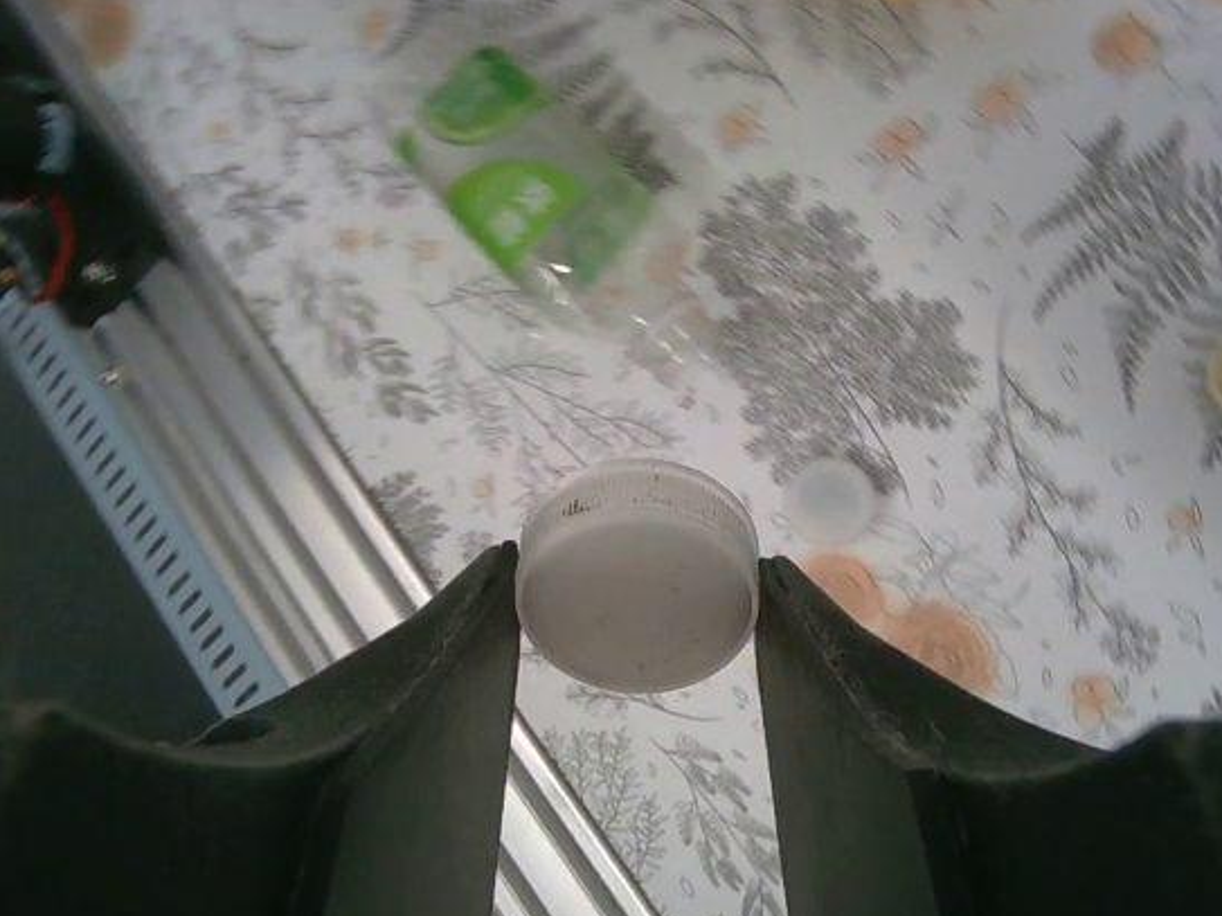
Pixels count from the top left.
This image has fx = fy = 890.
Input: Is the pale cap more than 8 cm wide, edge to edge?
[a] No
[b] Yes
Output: [a] No
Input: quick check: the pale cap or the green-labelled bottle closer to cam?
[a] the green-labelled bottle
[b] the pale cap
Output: [b] the pale cap
